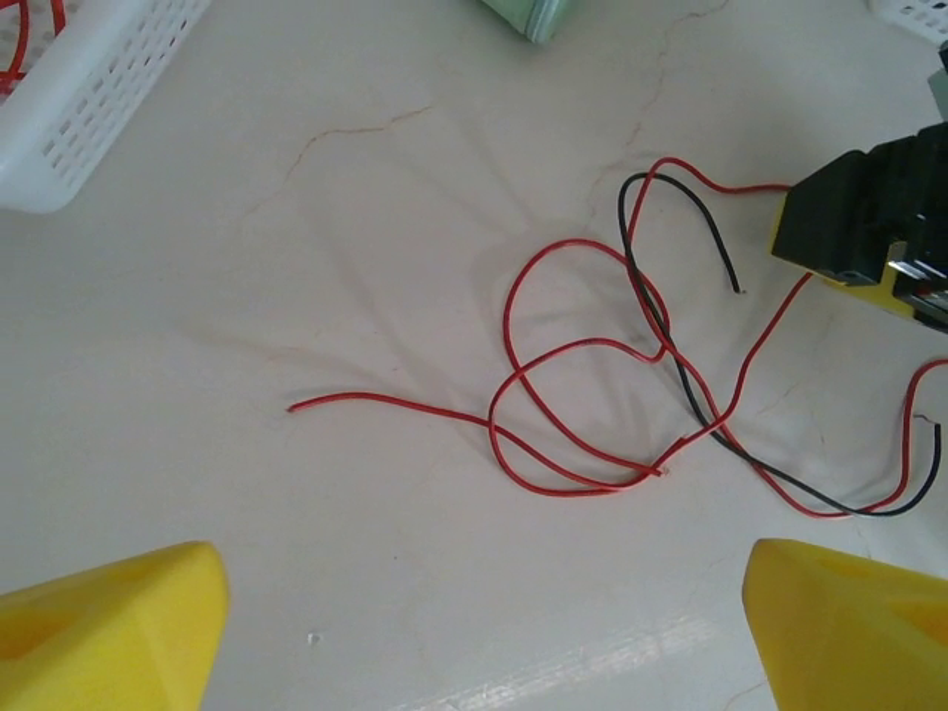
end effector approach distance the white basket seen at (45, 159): 15.8 cm
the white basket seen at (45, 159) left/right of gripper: left
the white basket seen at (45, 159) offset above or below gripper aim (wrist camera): 4.4 cm up
